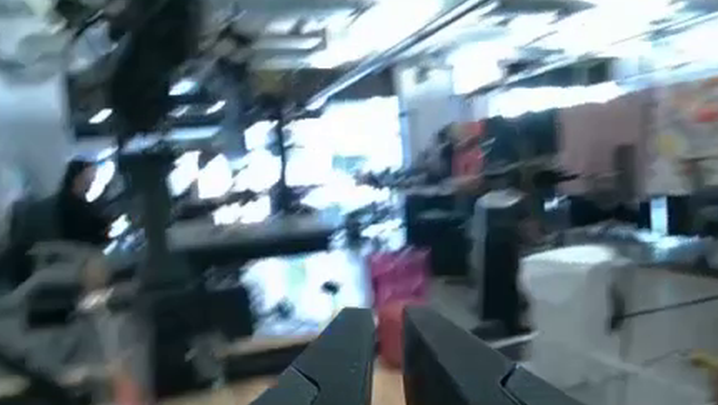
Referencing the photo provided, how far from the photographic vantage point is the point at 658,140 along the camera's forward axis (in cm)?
535.6

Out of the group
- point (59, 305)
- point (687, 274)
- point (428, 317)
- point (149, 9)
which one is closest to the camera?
point (428, 317)

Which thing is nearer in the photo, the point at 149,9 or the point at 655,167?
the point at 149,9

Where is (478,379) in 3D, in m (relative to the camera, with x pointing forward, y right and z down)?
(0.071, 0.016, 0.023)

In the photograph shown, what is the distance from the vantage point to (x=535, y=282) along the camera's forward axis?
260.9 cm

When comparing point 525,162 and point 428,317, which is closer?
point 428,317

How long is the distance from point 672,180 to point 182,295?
5.630 metres

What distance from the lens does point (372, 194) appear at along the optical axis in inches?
221.05

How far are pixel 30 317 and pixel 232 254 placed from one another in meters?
0.417

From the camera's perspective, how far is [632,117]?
541.1 cm

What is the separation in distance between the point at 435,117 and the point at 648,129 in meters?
2.056

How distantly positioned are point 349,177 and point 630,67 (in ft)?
9.720

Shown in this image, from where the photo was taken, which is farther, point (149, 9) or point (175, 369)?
point (175, 369)

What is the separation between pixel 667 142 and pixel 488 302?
178.96 inches

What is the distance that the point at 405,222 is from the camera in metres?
5.591

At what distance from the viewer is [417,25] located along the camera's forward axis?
5.399 meters

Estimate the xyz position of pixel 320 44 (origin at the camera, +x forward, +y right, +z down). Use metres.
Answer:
(5.735, -0.407, -1.645)

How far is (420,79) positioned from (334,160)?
1.231 metres

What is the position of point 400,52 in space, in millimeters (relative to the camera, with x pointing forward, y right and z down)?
(5684, 420, -1537)

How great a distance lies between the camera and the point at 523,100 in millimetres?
5636

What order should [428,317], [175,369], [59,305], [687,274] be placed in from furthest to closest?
[687,274] > [59,305] > [175,369] > [428,317]

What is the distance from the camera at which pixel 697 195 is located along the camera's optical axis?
495.1 cm

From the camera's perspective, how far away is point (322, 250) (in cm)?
129.9
